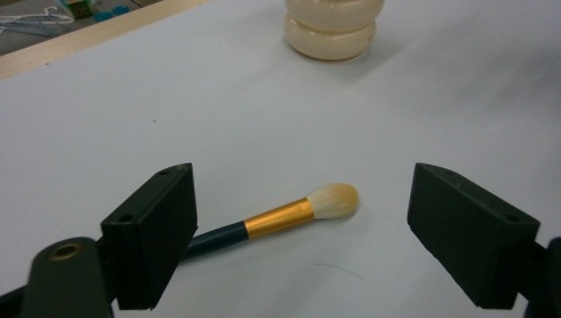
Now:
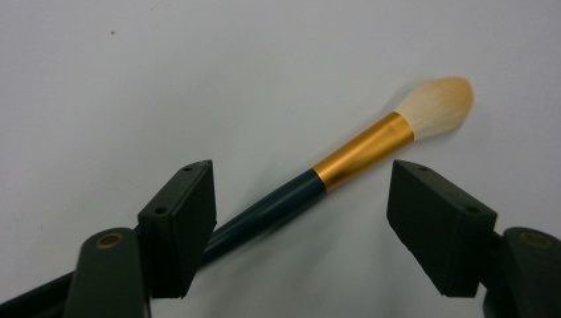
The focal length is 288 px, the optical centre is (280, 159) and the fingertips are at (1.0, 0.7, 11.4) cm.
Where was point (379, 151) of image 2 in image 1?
[289, 220]
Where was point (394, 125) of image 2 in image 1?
[303, 206]
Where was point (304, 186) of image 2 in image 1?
[234, 230]
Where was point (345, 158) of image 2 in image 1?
[267, 219]
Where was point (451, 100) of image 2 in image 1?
[338, 195]
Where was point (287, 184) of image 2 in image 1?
[223, 227]
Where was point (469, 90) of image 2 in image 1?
[354, 194]
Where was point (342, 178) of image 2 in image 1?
[261, 231]
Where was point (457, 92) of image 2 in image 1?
[342, 191]
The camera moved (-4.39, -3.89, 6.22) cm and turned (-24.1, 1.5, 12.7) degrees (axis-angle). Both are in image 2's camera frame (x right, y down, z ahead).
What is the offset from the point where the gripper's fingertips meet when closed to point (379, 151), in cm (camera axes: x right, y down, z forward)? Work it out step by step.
Same point in image 1: (289, 220)
Lens distortion: small
With the camera's turn undone = (289, 220) rotated by (24.1, -1.5, -12.7) degrees = (281, 95)
Shift in x = 281 - 379 = -98 px
Pixels from centre = 281 - 280 = 1 px
Depth = (focal length × move right - pixels from centre × move ahead) / shift = (288 × (-4.39) - 1 × 6.22) / (-98) = (-1264.32 - 6.22) / (-98) = -1270.54 / (-98) = 13.0 cm
Right of the camera = (x - centre x) × depth / focal length = (379 - 280) × 13.0 / 288 = 4.5 cm
Down from the camera = (y - centre y) × depth / focal length = (151 - 159) × 13.0 / 288 = -0.4 cm
Offset = (right, down, depth) - fingertips = (4.5, -0.4, 13.0) - (1.0, 0.7, 11.4) = (3.5, -1.1, 1.6) cm
Would closing now pinch that exact spot? no
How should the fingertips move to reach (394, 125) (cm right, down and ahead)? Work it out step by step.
Same point in image 1: (303, 206)
Lens distortion: small
With the camera's turn undone = (303, 206) rotated by (24.1, -1.5, -12.7) degrees = (292, 78)
Shift in x = 292 - 394 = -102 px
Pixels from centre = 292 - 280 = 12 px
Depth = (focal length × move right - pixels from centre × move ahead) / shift = (288 × (-4.39) - 12 × 6.22) / (-102) = (-1264.32 - 74.64) / (-102) = -1338.96 / (-102) = 13.1 cm
Right of the camera = (x - centre x) × depth / focal length = (394 - 280) × 13.1 / 288 = 5.2 cm
Down from the camera = (y - centre y) × depth / focal length = (125 - 159) × 13.1 / 288 = -1.5 cm
Offset = (right, down, depth) - fingertips = (5.2, -1.5, 13.1) - (1.0, 0.7, 11.4) = (4.2, -2.2, 1.7) cm
Would closing now pinch that exact spot? no
